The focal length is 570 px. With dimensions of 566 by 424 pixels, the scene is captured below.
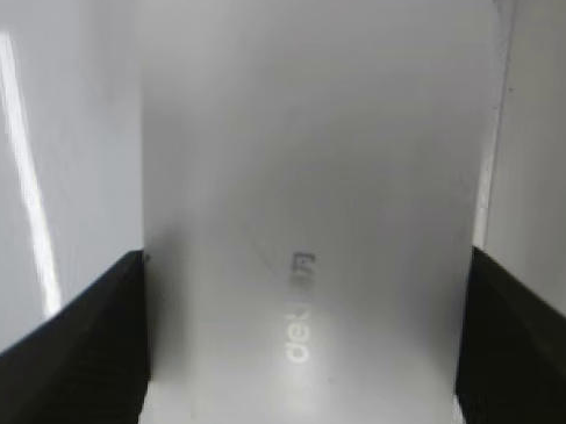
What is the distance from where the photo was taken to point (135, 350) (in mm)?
106

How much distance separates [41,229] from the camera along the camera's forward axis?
0.555 ft

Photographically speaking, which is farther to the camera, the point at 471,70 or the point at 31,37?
the point at 31,37

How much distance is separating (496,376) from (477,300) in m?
0.013

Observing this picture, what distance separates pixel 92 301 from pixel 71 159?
7.3 centimetres

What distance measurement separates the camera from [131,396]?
10.6 centimetres

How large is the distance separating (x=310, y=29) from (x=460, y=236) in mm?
46

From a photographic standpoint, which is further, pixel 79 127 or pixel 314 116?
pixel 79 127

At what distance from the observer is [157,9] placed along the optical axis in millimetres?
97

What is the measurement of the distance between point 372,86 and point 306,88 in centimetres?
1.1

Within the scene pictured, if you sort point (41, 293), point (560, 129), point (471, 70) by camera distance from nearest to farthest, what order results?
point (471, 70) < point (560, 129) < point (41, 293)

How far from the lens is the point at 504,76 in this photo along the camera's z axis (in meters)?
0.138

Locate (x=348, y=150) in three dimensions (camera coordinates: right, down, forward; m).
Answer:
(0.012, -0.011, 0.100)

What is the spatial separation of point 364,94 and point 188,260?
1.74 inches

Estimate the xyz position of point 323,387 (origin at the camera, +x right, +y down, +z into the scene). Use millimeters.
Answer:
(8, 34, 114)

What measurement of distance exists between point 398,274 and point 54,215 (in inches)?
4.19

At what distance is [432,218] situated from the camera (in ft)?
0.335

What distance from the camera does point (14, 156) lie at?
0.530ft

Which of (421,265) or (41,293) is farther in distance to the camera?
(41,293)

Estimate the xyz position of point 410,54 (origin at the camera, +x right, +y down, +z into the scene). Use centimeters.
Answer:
(2.2, -2.7, 9.4)

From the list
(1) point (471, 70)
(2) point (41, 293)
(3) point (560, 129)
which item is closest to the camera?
(1) point (471, 70)

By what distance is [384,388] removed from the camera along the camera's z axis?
0.113 m

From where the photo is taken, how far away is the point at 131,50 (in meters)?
0.144
